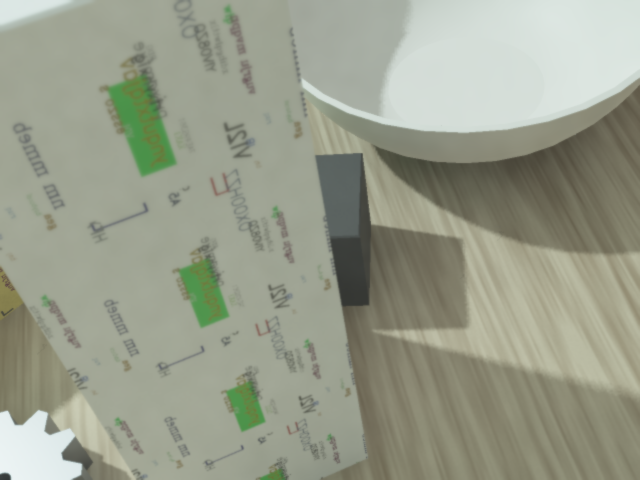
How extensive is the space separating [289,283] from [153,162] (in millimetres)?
57

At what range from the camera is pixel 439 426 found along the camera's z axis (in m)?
0.308

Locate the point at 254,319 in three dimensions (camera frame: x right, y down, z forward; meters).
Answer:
(-0.017, 0.020, 0.226)

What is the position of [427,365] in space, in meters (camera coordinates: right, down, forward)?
(0.039, 0.045, 0.325)

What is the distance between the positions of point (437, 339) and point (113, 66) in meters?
0.201

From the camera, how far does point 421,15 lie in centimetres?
44.2

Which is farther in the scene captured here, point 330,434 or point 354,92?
point 354,92

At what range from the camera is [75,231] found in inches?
7.19

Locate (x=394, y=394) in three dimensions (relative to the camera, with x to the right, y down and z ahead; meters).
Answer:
(0.026, 0.055, 0.319)

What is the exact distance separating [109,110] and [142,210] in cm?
2.7

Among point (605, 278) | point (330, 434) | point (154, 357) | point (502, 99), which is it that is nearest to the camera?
point (154, 357)

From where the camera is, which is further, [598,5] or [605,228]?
[598,5]

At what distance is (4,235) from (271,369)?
91 mm

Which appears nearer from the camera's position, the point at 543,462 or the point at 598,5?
the point at 543,462

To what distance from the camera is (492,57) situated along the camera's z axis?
0.424 m

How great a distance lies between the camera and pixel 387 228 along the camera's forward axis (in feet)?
1.210

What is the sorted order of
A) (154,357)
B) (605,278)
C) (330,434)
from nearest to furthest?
(154,357) → (330,434) → (605,278)

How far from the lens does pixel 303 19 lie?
0.409 m

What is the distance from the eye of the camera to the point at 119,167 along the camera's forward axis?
0.176m

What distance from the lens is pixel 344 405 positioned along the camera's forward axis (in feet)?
0.895

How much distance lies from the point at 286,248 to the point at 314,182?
2.0 centimetres

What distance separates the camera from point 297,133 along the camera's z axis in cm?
18.8

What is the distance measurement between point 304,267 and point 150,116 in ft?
0.211
